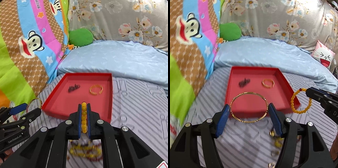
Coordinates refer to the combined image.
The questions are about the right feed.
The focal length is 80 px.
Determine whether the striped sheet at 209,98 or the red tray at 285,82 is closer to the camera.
striped sheet
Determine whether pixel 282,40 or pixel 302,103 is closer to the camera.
pixel 302,103
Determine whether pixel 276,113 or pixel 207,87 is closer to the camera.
pixel 276,113
